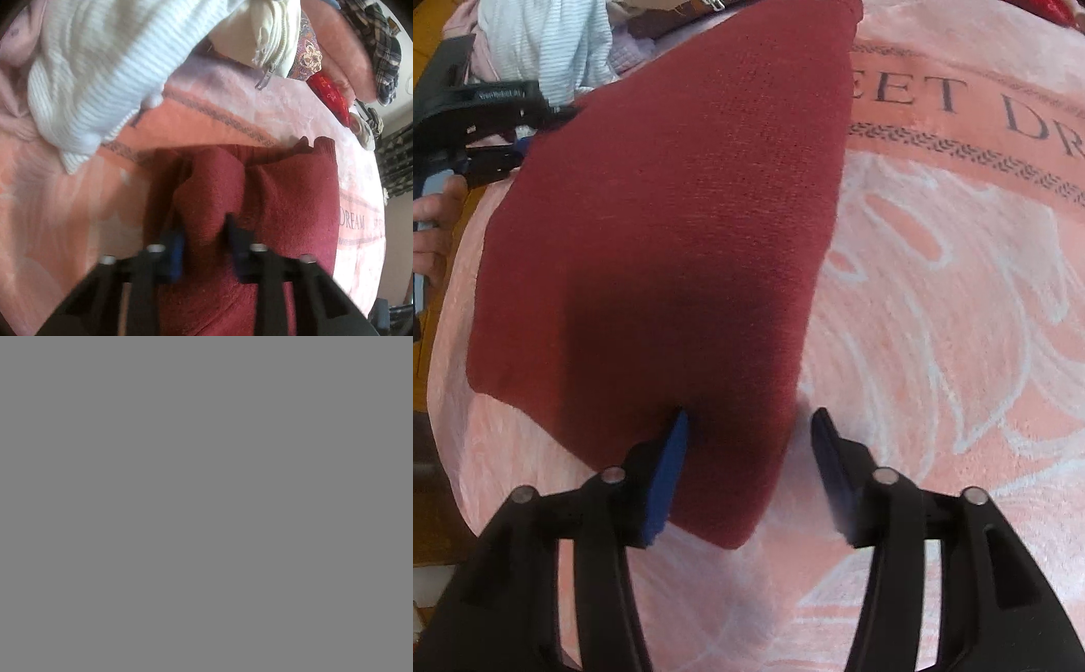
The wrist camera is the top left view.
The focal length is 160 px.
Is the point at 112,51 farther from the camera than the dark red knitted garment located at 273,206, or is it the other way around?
I'd go with the dark red knitted garment located at 273,206.
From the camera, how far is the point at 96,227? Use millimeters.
About 131 mm.
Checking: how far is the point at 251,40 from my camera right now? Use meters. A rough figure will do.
Looks like 0.14 m.
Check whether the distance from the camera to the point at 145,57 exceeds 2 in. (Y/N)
Y
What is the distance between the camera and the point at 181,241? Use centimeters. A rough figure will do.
Depth: 9 cm.
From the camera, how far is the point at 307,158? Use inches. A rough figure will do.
It's roughly 7 in from the lens.
